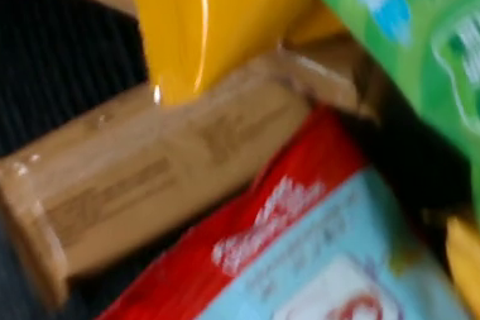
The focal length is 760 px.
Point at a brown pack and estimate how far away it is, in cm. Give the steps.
Location: (133, 168)
Endpoints: (11, 237), (288, 91)
Size in pixels = sqrt((288 - 11)^2 + (237 - 91)^2) = 313 px
Real size: about 11.6 cm
Depth = focal length * real size / size in pixels = 760 * 11.6 / 313 = 28.2 cm
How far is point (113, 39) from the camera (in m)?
0.302
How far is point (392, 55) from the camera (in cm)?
19.9
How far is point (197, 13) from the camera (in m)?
0.211
